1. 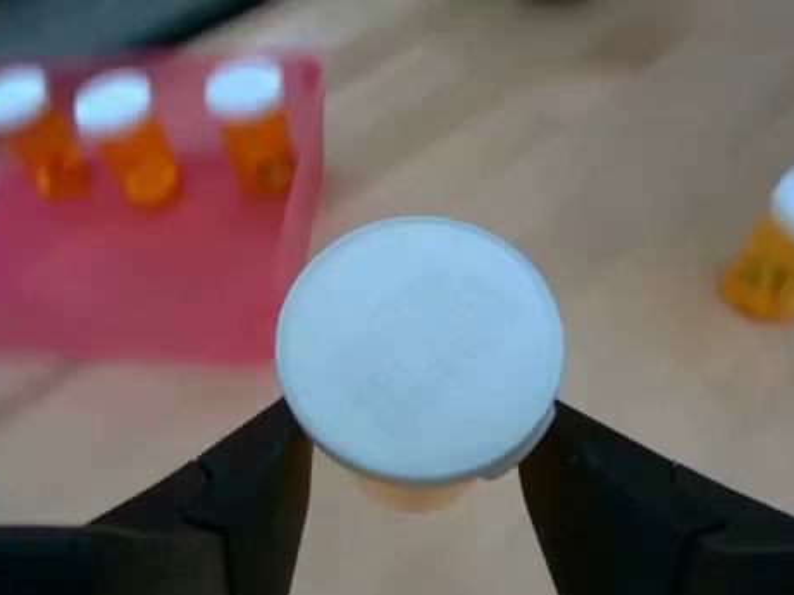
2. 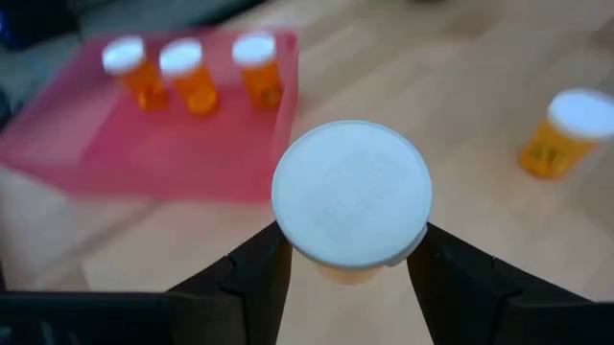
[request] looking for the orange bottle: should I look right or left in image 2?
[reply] left
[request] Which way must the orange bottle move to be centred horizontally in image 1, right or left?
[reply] right
